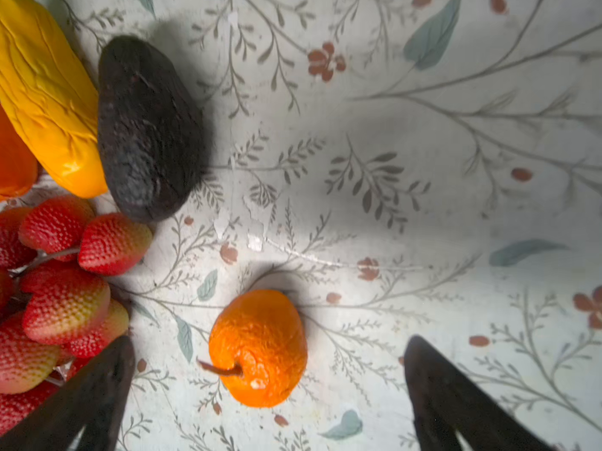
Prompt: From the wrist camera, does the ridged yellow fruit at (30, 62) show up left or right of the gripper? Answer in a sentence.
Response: For alignment with the ridged yellow fruit at (30, 62), the direction of travel is left.

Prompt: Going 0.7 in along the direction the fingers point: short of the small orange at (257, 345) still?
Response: yes

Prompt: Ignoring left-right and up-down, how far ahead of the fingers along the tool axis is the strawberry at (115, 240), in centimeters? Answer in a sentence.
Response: Moving straight along its axis, the tool tip reaches the level of the strawberry at (115, 240) after 7.2 cm.

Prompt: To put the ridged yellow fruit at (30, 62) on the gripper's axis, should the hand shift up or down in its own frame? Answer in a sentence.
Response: For pointing at the ridged yellow fruit at (30, 62), the required vertical shift in the end effector's frame is up.

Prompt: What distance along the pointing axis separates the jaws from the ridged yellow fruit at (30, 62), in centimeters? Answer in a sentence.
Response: In the gripper's forward direction, the gap from the tips to the ridged yellow fruit at (30, 62) measures 11.2 cm.

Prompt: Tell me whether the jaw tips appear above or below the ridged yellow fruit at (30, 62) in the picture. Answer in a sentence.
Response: The jaw tips appear below the ridged yellow fruit at (30, 62) in the picture.

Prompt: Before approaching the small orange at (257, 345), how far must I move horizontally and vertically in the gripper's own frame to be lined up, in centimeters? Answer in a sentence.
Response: To line the gripper up with the small orange at (257, 345) in its own frame, it should move 0.5 cm left and 3.5 cm down.

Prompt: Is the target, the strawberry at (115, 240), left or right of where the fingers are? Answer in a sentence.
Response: Relative to the gripper, the strawberry at (115, 240) is on the left.

